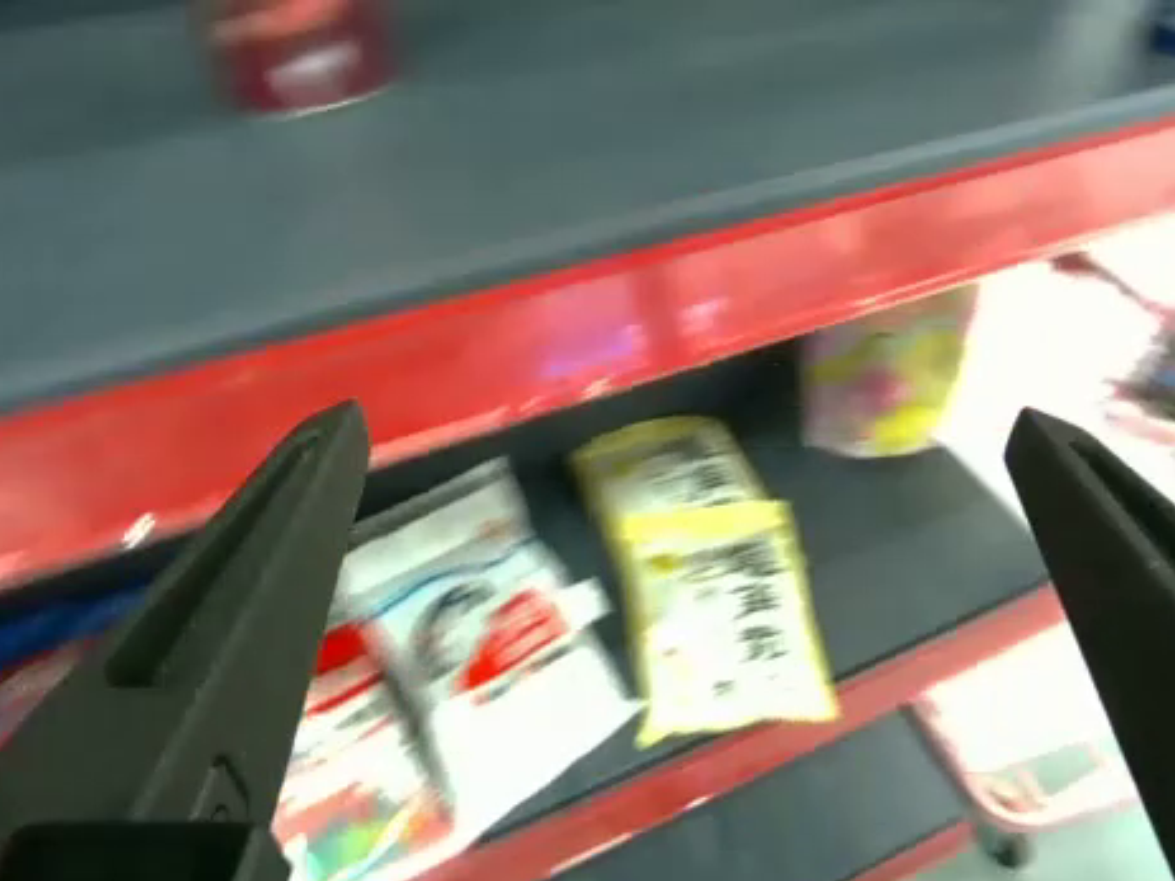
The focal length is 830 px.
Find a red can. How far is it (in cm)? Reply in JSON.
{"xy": [308, 52], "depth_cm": 30.6}
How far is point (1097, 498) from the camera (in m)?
0.104
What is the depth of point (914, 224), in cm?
28.7
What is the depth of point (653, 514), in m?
0.682
